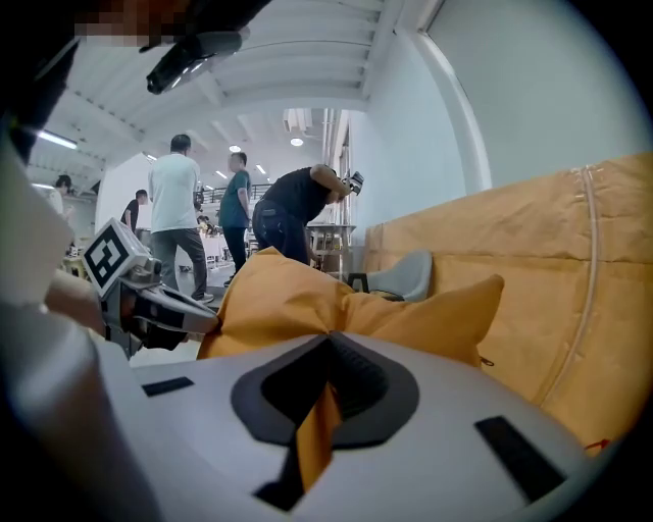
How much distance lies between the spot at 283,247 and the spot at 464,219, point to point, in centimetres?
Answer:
Just about 89.2 centimetres.
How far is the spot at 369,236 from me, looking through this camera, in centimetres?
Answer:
I'd say 152.6 centimetres.
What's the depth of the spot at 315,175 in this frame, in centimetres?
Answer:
Around 85.6 centimetres.
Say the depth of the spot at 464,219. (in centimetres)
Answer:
The depth is 46.6 centimetres.
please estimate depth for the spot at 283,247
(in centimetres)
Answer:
Looks like 88.5 centimetres.
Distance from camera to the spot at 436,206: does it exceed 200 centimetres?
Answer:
No
